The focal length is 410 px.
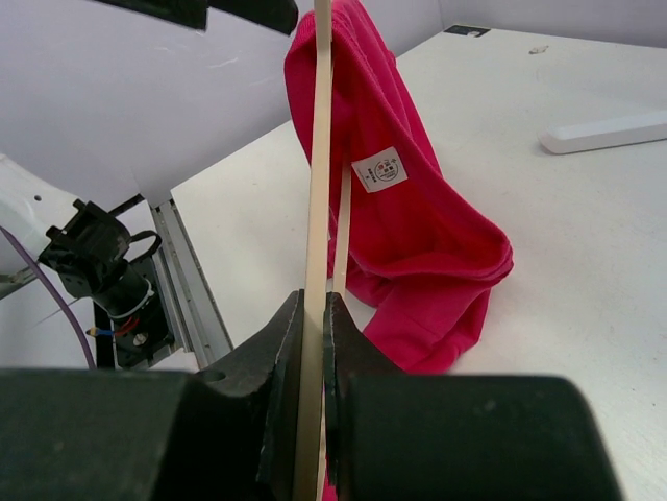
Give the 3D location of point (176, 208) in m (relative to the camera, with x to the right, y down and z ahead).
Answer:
(-0.289, -0.089, 0.750)

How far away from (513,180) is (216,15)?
0.57m

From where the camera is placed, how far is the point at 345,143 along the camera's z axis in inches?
8.92

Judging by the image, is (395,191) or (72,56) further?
(72,56)

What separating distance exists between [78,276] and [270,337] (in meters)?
0.45

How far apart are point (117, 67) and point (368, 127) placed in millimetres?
636

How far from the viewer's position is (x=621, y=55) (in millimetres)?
584

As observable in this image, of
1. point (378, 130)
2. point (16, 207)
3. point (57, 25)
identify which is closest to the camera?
point (378, 130)

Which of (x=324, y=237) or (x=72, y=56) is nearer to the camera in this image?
(x=324, y=237)

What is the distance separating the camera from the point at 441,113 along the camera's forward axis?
64.3cm

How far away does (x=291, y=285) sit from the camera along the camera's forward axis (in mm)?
483

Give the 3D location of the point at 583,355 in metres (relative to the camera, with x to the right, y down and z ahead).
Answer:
(0.195, 0.077, 0.317)

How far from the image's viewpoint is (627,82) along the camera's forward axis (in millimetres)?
535

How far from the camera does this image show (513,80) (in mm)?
639

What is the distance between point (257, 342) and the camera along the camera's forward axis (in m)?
0.10

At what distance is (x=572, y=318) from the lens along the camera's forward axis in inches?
13.37

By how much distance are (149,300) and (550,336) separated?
47.0 centimetres

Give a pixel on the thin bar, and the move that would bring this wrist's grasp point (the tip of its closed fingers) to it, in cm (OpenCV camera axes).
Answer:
(313,313), offset (0.0, 0.0, -2.8)
